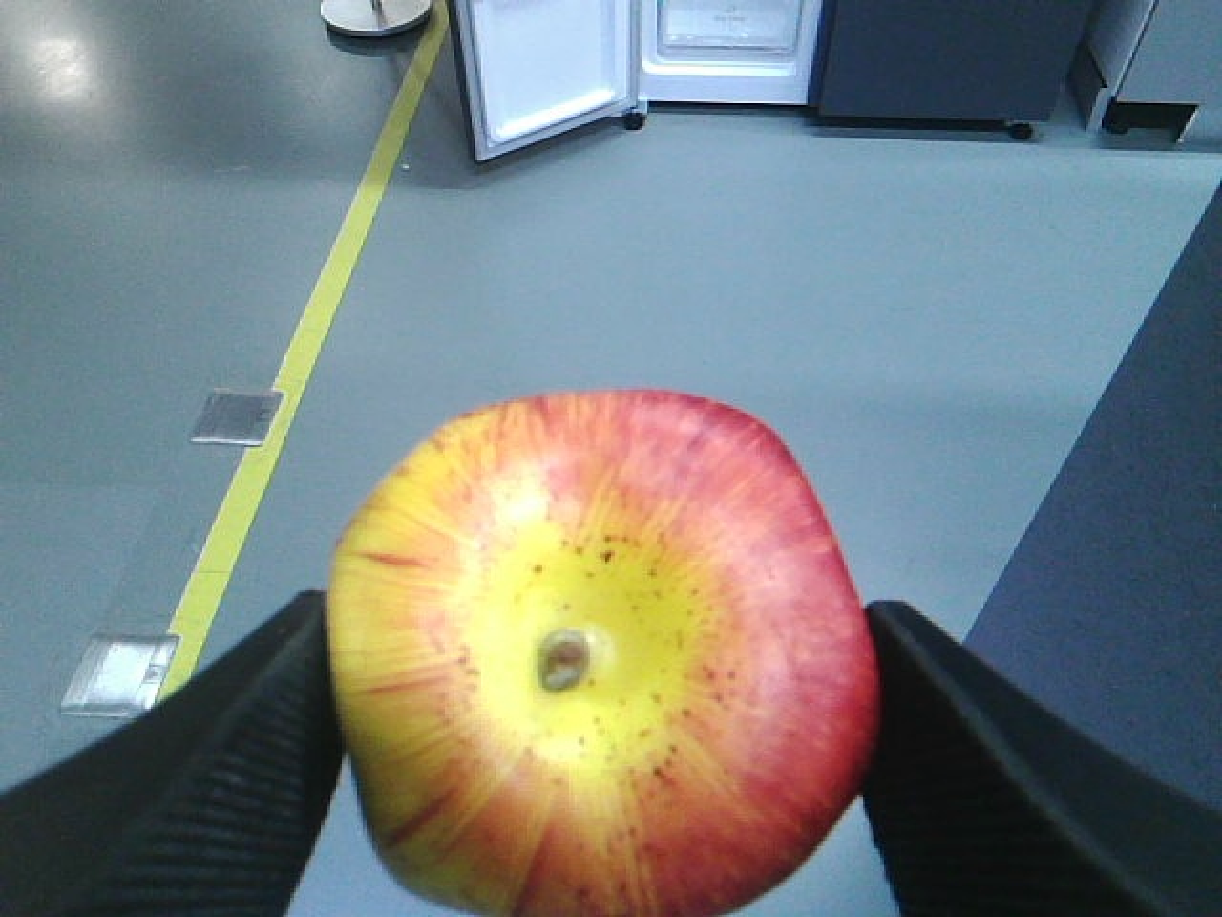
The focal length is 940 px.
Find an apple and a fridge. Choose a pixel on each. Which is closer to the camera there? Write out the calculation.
Apple: pixel (604, 669), depth ≈ 10.3 cm
Fridge: pixel (548, 67), depth ≈ 184.1 cm
Compare the depths: 10.3 < 184.1
Closer: apple
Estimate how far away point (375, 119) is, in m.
2.103
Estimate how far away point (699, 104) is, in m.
2.112
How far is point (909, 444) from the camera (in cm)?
145.5
